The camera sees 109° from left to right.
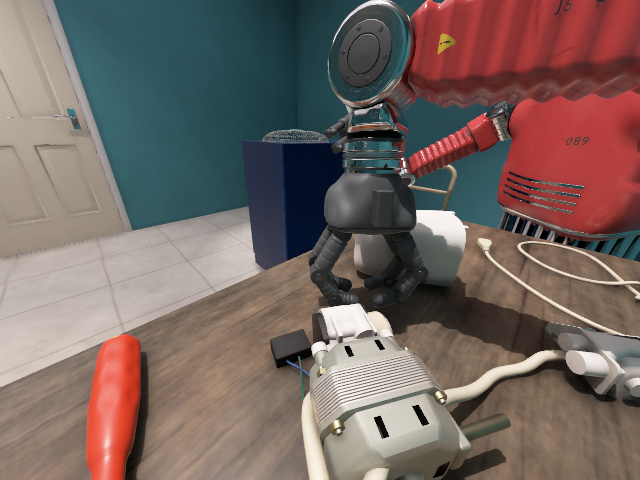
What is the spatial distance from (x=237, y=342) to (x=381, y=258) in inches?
8.29

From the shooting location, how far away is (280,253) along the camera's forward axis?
1.500m

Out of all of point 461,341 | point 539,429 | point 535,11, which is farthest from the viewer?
point 461,341

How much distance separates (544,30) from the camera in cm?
13.1

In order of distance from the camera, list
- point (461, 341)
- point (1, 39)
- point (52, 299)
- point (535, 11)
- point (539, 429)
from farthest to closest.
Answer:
point (1, 39), point (52, 299), point (461, 341), point (539, 429), point (535, 11)

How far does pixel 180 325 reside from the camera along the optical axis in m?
0.264

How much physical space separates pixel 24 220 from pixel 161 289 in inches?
56.75

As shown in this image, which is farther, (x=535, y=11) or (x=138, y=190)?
(x=138, y=190)

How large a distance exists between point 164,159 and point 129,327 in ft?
5.979

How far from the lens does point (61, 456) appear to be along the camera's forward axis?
157 mm

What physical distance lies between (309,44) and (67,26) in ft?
7.410

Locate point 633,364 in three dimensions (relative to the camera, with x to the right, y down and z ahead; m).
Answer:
(0.264, 0.105, 0.194)

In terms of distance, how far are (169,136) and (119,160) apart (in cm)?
49.9

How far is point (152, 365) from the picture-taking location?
21.9 centimetres

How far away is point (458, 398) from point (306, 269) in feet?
0.832

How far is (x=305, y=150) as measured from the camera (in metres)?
1.268

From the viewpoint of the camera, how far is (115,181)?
6.997ft

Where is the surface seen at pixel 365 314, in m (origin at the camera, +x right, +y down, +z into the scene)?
(0.038, 0.062, 0.191)

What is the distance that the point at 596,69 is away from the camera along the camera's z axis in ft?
0.420

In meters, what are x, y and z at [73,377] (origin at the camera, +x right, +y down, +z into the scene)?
(-0.221, 0.123, 0.206)

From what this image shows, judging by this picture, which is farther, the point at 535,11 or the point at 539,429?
the point at 539,429

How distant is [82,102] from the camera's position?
184.6 cm
